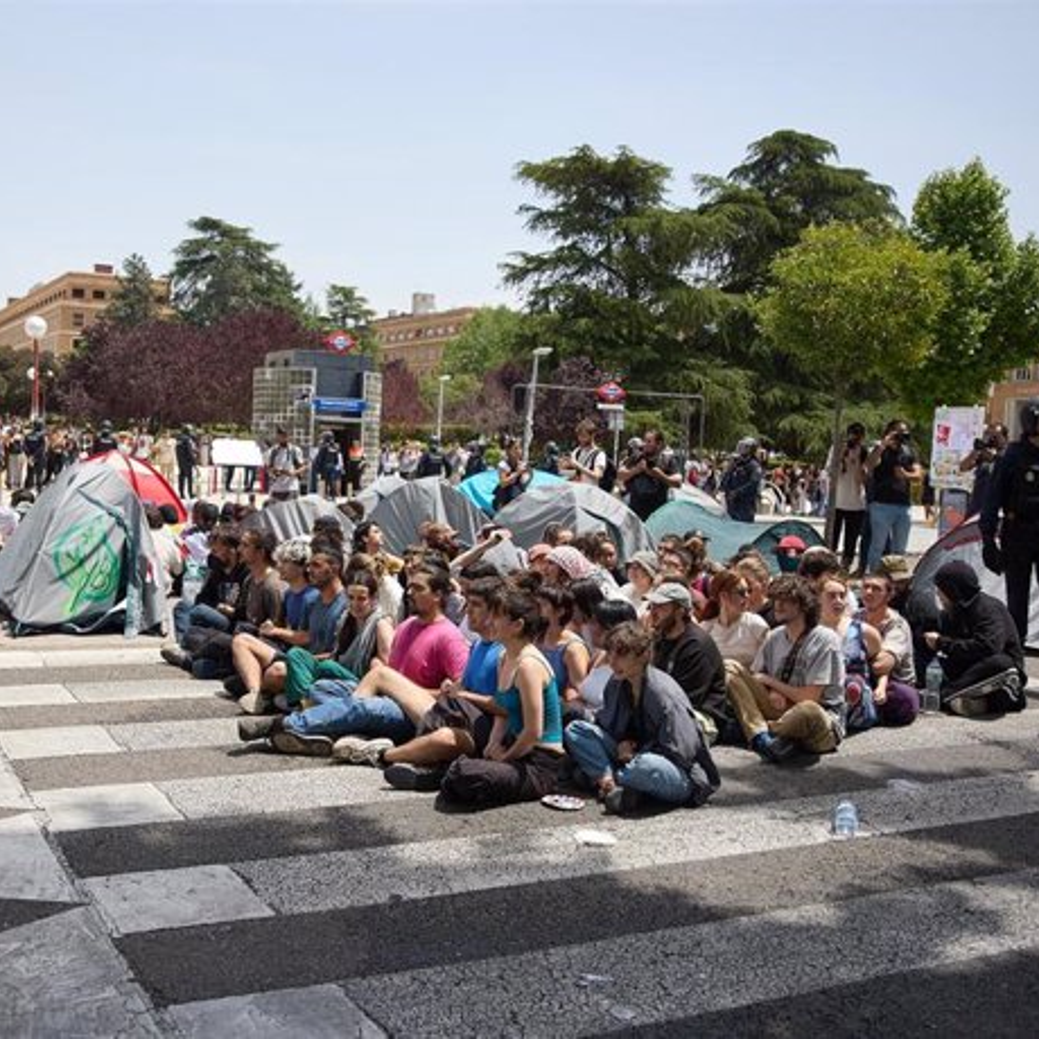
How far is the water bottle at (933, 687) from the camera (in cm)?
841.4
